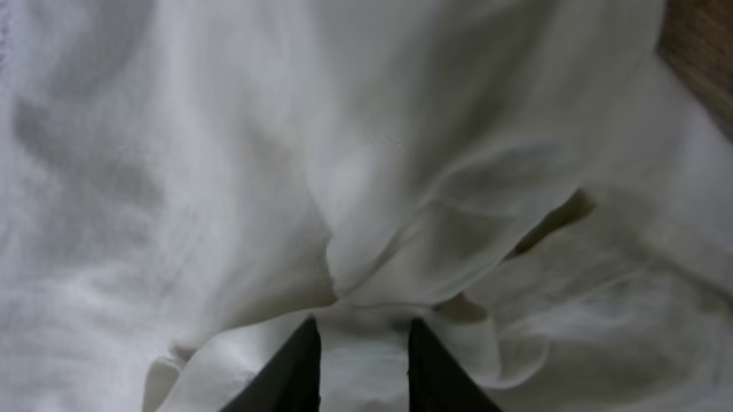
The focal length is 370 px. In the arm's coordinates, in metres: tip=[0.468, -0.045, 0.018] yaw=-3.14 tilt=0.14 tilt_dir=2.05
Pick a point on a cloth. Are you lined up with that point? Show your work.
Cloth: pixel (281, 158)
Spot straight below the gripper: (363, 321)
Error right in the image ≈ -0.019 m
Error up in the image ≈ 0.042 m
Image right, in the arm's axes = (cos(yaw), sin(yaw)) = (cos(-3.14), sin(-3.14)) = (-1.000, -0.002)
Image up, in the arm's axes = (-sin(yaw), cos(yaw)) = (0.002, -1.000)
Move = error right × image right + error up × image up = -0.019 × (-1.000, -0.002) + 0.042 × (0.002, -1.000) = (0.019, -0.042) m
Goal = tip + move = (0.468, -0.045) + (0.019, -0.042) = (0.487, -0.087) m
Length of the move = √(0.019² + (-0.042)²) = 0.046 m
Lined up (within 0.02 m)? 0.046 ≥ 0.02, so no
